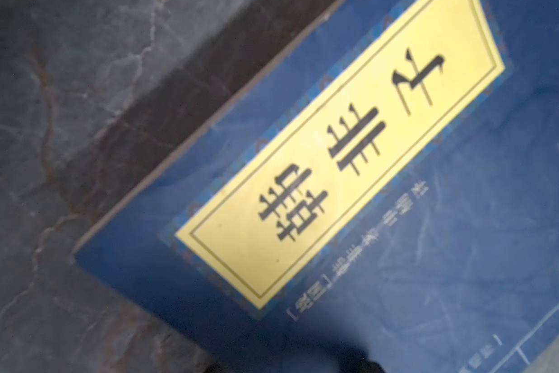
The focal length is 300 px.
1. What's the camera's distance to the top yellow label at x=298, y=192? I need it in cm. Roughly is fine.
8 centimeters
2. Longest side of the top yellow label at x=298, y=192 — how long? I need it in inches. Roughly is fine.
4 inches
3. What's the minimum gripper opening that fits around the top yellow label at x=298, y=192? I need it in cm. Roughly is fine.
3 centimeters
